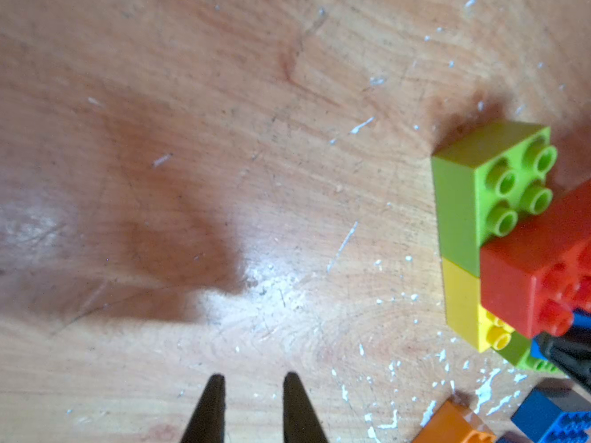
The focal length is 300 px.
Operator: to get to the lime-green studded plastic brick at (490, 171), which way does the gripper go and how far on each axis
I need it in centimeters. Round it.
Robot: 8 cm right, then 6 cm up, then 4 cm forward
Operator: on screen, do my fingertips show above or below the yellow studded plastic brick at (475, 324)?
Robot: below
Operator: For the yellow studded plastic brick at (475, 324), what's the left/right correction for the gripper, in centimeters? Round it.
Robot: 11 cm right
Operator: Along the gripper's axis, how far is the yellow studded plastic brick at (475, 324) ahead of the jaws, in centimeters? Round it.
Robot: 4 cm
